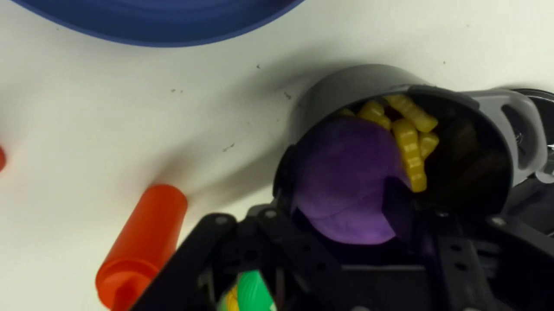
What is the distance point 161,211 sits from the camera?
0.689 ft

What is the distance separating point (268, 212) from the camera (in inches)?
4.95

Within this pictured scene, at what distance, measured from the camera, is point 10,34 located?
0.632 feet

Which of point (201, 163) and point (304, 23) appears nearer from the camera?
point (304, 23)

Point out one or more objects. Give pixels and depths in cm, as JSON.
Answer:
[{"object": "purple eggplant", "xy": [348, 164], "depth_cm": 16.5}, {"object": "black pot", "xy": [352, 82], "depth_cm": 17.6}]

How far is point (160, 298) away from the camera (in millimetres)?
83

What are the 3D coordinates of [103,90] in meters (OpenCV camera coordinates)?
(-0.116, -0.044, 0.210)

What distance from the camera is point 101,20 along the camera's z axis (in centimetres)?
17.2

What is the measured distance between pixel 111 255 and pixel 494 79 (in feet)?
0.901

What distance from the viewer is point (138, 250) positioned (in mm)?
169

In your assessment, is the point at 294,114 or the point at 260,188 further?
the point at 260,188

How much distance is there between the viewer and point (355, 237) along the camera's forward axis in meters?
0.168

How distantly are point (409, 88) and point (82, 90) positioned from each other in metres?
0.199

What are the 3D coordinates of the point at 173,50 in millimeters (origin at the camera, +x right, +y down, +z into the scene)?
(-67, -68, 204)

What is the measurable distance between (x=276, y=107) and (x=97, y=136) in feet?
0.415

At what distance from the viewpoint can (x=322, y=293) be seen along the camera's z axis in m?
0.077

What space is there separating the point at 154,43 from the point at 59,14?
0.159 ft

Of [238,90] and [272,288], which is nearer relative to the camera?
[272,288]
